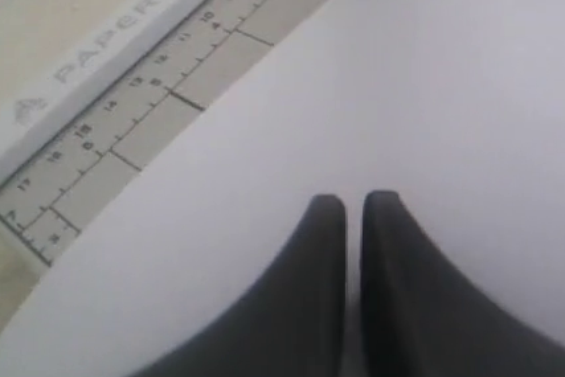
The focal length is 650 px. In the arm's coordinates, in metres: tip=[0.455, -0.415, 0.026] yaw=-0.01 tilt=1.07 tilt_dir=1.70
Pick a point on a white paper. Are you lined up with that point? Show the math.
White paper: pixel (524, 61)
Where the gripper would land if it went straight down: (380, 298)
Offset right in the image ≈ 0.038 m
Offset up in the image ≈ 0.059 m
Image right, in the arm's axes = (cos(yaw), sin(yaw)) = (cos(-0.01), sin(-0.01)) = (1.000, -0.010)
Image up, in the arm's axes = (-sin(yaw), cos(yaw)) = (0.010, 1.000)
Move = offset right * image right + offset up * image up = 0.038 * (1.000, -0.010) + 0.059 * (0.010, 1.000) = (0.039, 0.059) m
Target = tip + move = (0.455, -0.415) + (0.039, 0.059) = (0.494, -0.356) m
Length of the move = sqrt(0.039^2 + 0.059^2) = 0.071 m
Lined up (within 0.02 m)? 0.071 >= 0.02, so no
